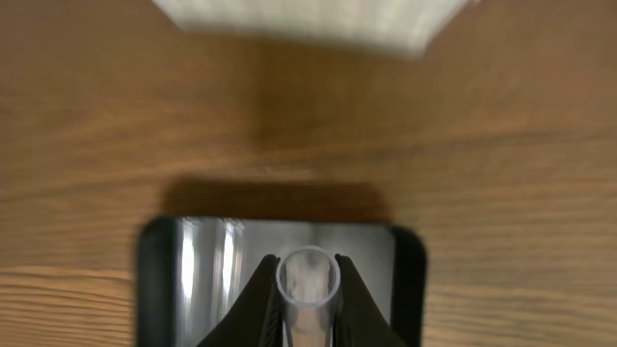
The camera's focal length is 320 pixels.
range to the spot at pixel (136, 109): 9.5 in
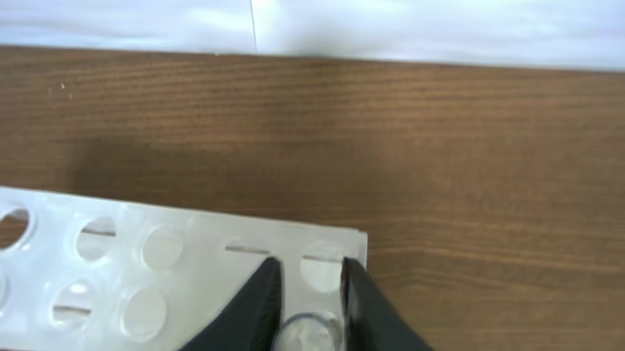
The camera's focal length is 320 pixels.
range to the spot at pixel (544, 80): 10.6 in
